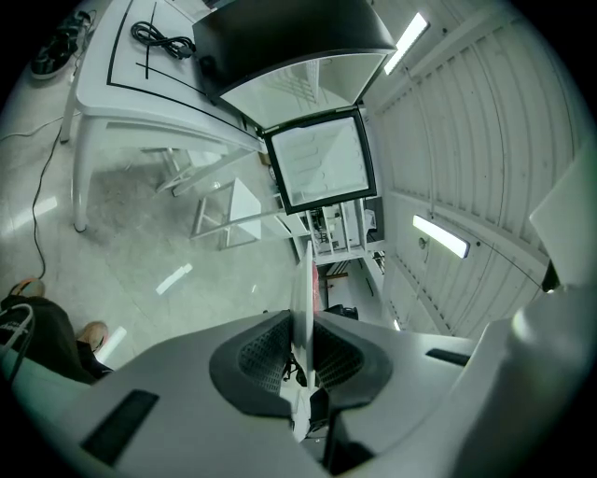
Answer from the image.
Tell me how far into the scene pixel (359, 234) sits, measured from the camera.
about 369.6cm

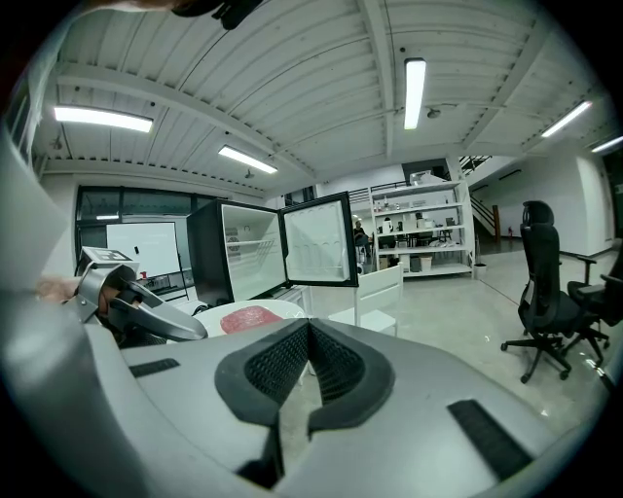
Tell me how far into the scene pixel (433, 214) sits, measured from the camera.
about 253.0cm

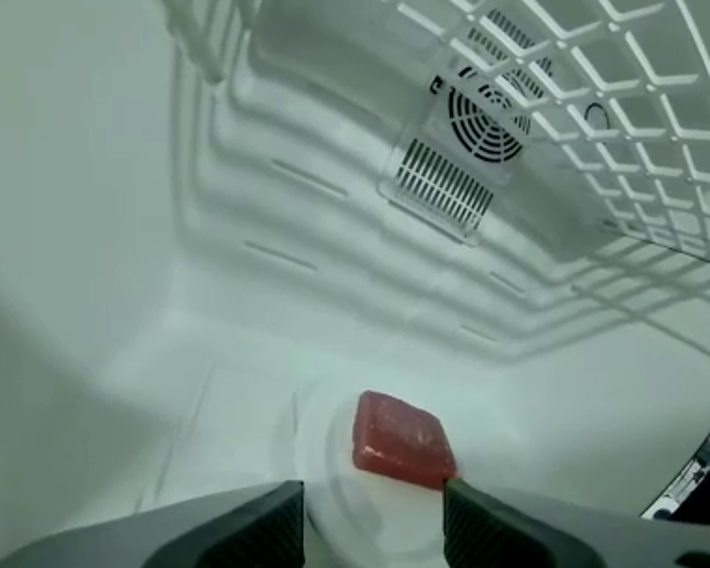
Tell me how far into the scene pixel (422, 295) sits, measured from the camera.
about 25.1cm

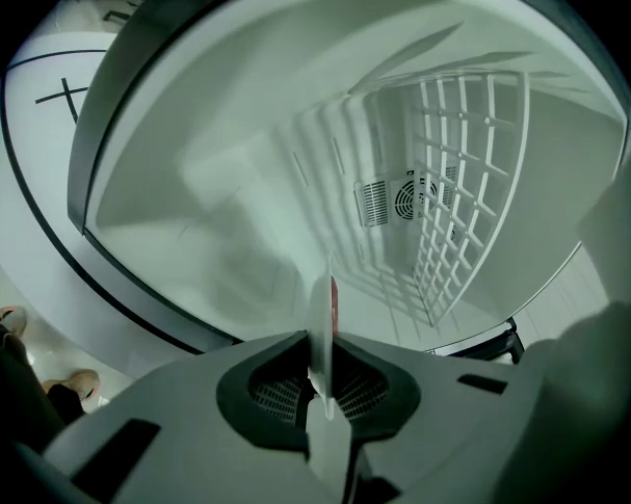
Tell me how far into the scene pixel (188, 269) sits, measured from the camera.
about 11.0cm

